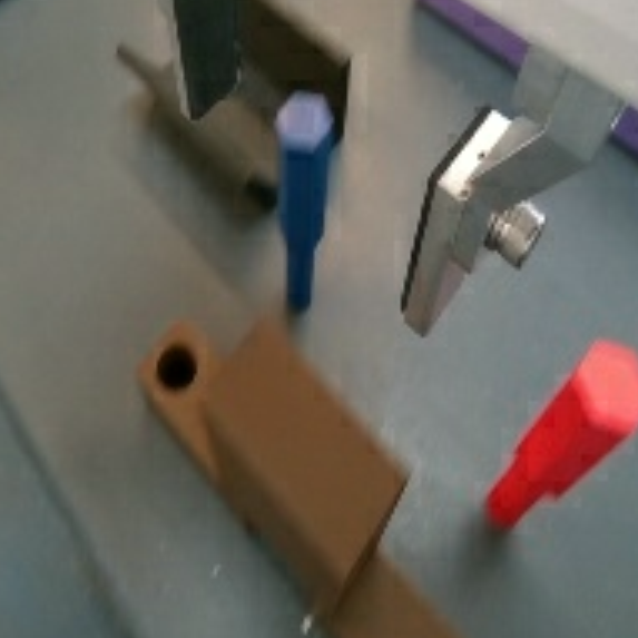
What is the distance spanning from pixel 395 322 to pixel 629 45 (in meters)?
0.227

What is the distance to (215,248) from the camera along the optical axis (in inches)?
11.91

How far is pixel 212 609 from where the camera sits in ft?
0.754

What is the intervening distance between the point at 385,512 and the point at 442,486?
11.5 cm

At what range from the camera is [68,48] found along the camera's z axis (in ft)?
1.191

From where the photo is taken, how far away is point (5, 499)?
0.218 m

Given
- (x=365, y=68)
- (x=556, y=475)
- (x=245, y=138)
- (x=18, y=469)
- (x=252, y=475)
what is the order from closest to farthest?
(x=252, y=475) → (x=556, y=475) → (x=18, y=469) → (x=245, y=138) → (x=365, y=68)

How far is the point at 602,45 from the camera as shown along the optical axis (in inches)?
2.61

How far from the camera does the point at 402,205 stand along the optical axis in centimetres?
32.2

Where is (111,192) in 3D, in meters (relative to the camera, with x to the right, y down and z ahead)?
(-0.130, -0.060, 0.315)

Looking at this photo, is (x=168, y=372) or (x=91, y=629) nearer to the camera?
(x=91, y=629)

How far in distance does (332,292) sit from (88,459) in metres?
0.144

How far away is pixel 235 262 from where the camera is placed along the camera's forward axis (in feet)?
0.982

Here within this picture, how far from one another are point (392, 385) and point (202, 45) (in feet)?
0.560

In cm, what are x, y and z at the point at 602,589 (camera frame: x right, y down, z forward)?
(12.5, 9.0, 24.3)

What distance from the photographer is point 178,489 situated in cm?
24.9

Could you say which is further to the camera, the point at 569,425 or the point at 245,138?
the point at 245,138

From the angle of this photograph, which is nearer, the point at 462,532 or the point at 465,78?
the point at 462,532

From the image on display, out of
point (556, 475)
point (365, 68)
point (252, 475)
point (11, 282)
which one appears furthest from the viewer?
point (365, 68)

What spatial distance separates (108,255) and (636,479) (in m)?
0.291

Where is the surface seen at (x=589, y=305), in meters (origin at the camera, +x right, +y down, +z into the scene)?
(0.150, -0.006, 0.301)

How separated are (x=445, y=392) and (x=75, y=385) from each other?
7.61 inches

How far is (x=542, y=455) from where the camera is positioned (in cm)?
19.7
